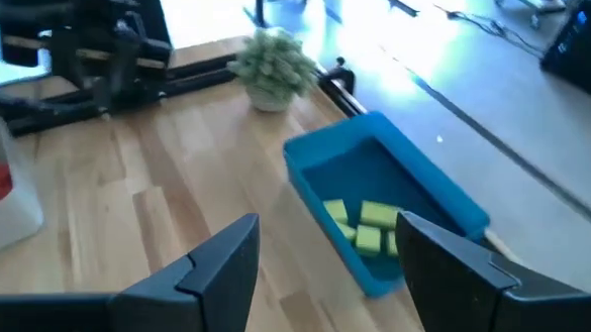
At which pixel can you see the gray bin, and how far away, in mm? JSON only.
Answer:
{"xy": [9, 205], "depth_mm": 406}

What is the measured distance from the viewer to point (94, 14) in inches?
16.00

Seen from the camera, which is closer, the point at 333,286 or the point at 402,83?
the point at 333,286

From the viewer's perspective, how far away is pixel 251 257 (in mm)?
91

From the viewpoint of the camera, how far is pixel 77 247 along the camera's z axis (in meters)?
0.445

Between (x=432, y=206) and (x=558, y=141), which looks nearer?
(x=432, y=206)

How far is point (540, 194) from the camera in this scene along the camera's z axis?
168.4 centimetres

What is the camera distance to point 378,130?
57.2cm

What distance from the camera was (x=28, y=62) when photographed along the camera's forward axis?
1.271ft

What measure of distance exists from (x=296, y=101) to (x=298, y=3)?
9.099 feet

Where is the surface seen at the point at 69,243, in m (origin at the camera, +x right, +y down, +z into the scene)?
(-0.309, 0.106, 0.448)

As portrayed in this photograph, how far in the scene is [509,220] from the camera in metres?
1.565

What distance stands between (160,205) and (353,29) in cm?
268.8

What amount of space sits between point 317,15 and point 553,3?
2.078 metres

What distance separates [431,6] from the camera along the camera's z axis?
315.6 centimetres

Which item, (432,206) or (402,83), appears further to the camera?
(402,83)

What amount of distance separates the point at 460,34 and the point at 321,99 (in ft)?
8.899

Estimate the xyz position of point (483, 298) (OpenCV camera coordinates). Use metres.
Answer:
(0.037, 0.026, 0.063)
